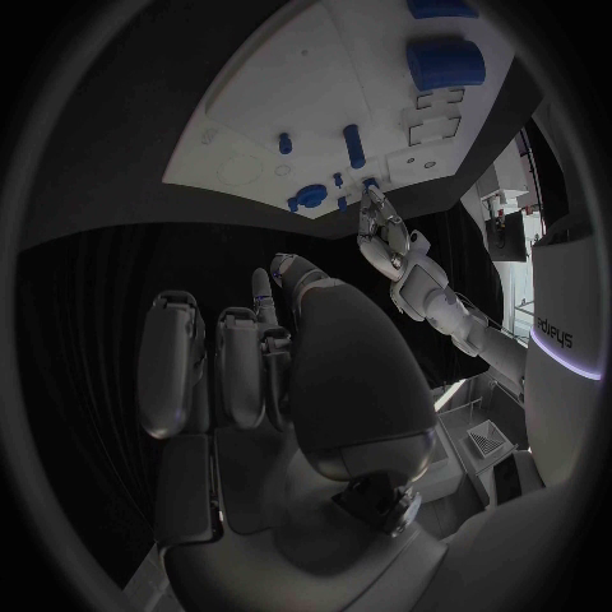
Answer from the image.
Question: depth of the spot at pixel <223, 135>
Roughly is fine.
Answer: Looking through the camera, the spot at pixel <223, 135> is about 13 cm away.

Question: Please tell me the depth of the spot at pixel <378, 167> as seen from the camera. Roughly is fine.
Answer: The camera is separated from the spot at pixel <378, 167> by 24 cm.

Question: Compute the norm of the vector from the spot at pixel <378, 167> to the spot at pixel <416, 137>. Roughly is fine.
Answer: Between the spot at pixel <378, 167> and the spot at pixel <416, 137>, the distance is 11 cm.

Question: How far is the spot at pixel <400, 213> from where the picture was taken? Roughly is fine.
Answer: The spot at pixel <400, 213> sits 55 cm from the camera.

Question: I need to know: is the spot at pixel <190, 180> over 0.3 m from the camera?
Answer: no

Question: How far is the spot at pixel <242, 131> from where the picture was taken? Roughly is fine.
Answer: Along the camera's viewing axis, the spot at pixel <242, 131> is 12 cm out.

